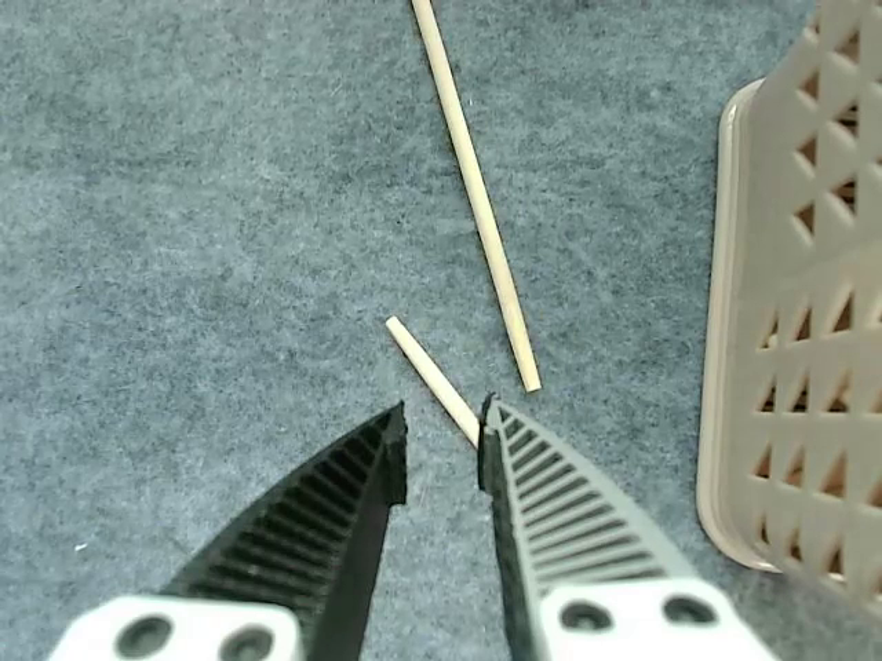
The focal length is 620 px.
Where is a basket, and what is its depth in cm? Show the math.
Location: (791, 400)
Edge pixels: (789, 53), (789, 572)
Span in pixels = 572 - 53 = 519 px
True span ≈ 12.1 cm
Distance = focal length × true span / span in pixels = 620 × 12.1 / 519 = 14.5 cm
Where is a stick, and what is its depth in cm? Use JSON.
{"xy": [491, 241], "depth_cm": 18.7}
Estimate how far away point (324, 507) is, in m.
0.101
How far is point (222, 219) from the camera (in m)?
0.198
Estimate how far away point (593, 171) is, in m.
0.191
